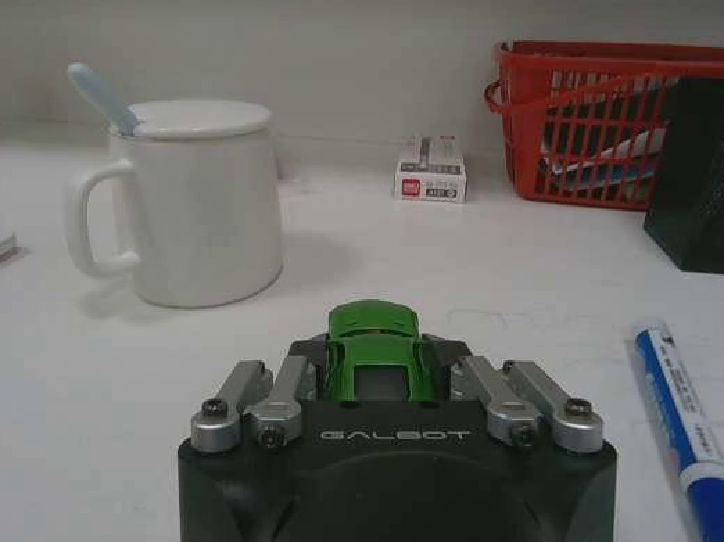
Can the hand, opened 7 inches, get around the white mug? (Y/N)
Y

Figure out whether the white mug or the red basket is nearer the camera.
Comparing the red basket and the white mug, the smaller distance from the camera belongs to the white mug.

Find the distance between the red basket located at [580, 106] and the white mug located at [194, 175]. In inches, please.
Going straight from the red basket located at [580, 106] to the white mug located at [194, 175] covers 11.2 inches.

